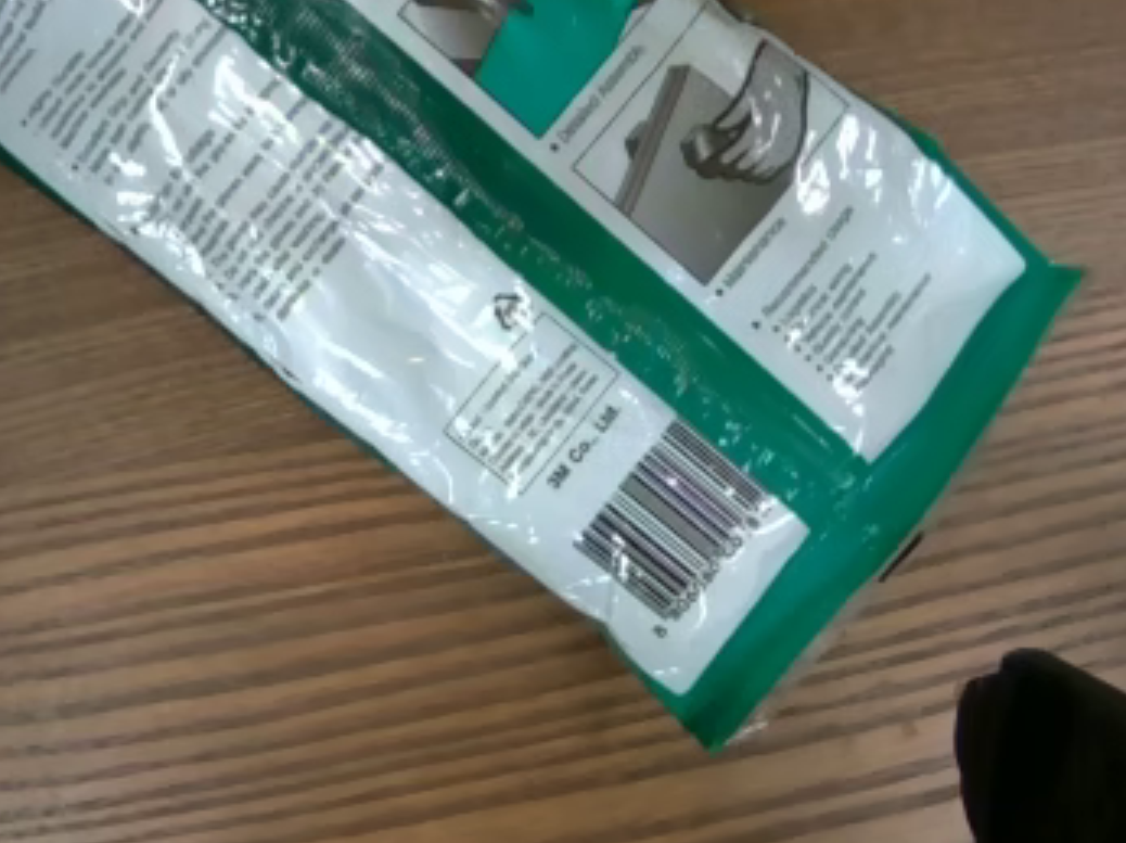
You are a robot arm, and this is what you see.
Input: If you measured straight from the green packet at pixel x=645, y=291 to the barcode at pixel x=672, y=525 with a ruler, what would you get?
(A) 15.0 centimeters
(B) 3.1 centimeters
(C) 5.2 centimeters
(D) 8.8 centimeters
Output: C
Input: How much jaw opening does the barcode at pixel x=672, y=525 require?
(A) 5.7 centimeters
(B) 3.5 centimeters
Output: B
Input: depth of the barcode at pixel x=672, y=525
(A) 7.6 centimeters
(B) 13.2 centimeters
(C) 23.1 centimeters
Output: C
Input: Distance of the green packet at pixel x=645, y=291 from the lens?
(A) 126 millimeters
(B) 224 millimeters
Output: B
